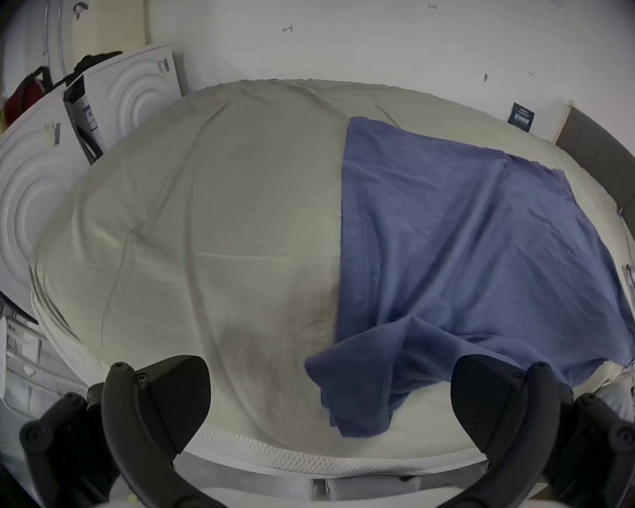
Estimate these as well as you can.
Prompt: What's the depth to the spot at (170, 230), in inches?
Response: Estimated at 9.0 in.

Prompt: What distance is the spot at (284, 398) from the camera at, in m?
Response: It's 0.133 m away.

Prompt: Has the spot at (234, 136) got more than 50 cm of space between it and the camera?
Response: No.

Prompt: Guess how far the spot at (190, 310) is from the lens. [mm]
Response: Approximately 170 mm.

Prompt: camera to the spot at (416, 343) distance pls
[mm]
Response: The depth is 128 mm.

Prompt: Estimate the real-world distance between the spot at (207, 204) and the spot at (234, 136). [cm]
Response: That's roughly 19.9 cm.

